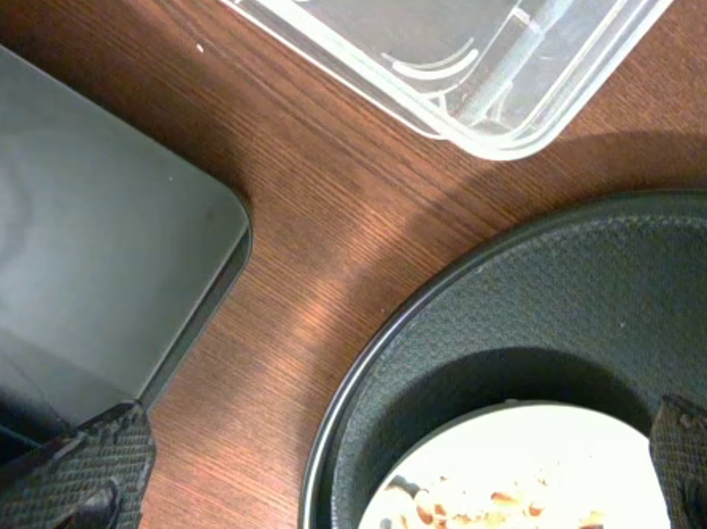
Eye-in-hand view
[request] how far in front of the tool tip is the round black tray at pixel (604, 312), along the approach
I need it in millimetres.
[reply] 158 mm
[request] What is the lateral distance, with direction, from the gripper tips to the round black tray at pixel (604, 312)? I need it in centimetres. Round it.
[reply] Right 10 cm
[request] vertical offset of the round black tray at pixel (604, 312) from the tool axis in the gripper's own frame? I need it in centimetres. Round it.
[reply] Down 8 cm
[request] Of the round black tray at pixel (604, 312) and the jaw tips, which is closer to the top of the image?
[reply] The round black tray at pixel (604, 312)
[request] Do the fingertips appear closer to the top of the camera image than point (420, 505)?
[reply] Yes
